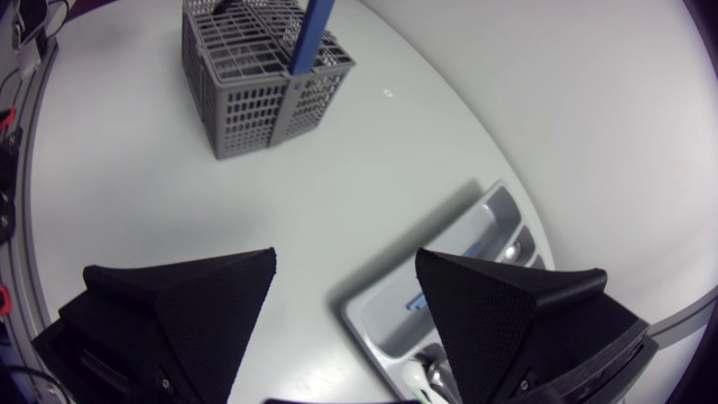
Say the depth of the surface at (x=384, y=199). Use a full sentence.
As far as I can tell, the surface at (x=384, y=199) is 33.5 cm from the camera.
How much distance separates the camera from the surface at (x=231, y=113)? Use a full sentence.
From where the picture was taken, the surface at (x=231, y=113) is about 20.5 cm away.
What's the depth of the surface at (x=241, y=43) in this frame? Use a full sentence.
From the viewpoint of this photo, the surface at (x=241, y=43) is 19.8 cm away.
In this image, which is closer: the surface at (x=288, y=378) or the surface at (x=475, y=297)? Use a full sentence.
Of the surface at (x=288, y=378) and the surface at (x=475, y=297), the shallower in depth is the surface at (x=475, y=297).
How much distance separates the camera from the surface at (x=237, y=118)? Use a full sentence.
The z-distance from the camera to the surface at (x=237, y=118) is 21.7 cm.
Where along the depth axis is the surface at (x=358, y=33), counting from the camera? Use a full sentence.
Looking through the camera, the surface at (x=358, y=33) is about 54.2 cm away.
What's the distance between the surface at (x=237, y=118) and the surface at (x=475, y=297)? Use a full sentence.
The surface at (x=237, y=118) and the surface at (x=475, y=297) are 23.0 cm apart.
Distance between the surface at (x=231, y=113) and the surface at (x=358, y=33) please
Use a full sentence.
Measured in 3D, the distance from the surface at (x=231, y=113) to the surface at (x=358, y=33) is 48.0 cm.
